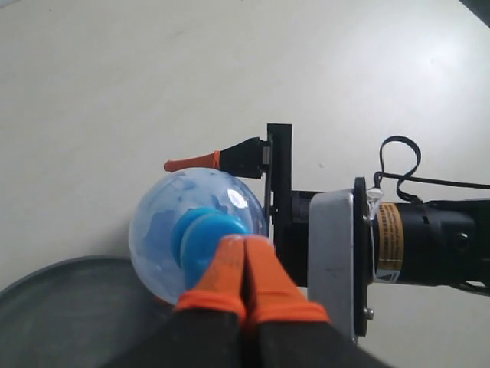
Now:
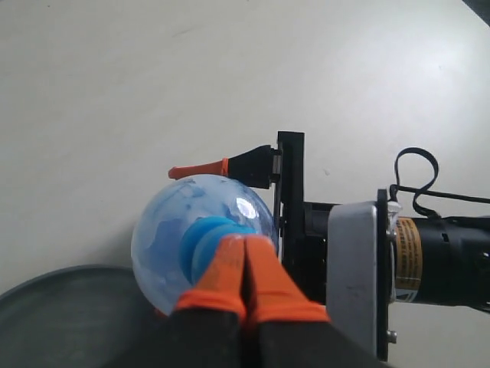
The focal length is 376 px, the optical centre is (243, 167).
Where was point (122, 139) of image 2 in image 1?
[121, 136]
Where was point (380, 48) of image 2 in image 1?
[371, 43]
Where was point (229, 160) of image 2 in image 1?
[220, 152]
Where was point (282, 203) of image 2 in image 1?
[272, 192]
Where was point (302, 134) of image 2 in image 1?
[290, 126]
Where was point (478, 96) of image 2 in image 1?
[468, 87]
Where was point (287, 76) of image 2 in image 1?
[280, 72]
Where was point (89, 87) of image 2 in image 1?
[88, 86]
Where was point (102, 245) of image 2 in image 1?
[105, 238]
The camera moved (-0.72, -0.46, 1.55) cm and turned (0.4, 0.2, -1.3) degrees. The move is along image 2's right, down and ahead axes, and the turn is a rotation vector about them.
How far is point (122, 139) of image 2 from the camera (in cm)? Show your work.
Match in image 1: (121, 136)
Lens distortion: small
Corrected for the turn = (121, 136) rotated by (-0.4, -0.2, 1.3) degrees = (120, 136)
Parallax in y = 136 − 139 = -3 px, too small to triangulate
Depth ≈ 40.4 cm
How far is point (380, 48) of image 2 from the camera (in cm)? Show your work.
Match in image 1: (371, 43)
Lens distortion: small
Corrected for the turn = (371, 43) rotated by (-0.4, -0.2, 1.3) degrees = (372, 49)
Parallax in x = 372 − 380 = -8 px, too small to triangulate
Depth ≈ 55.3 cm
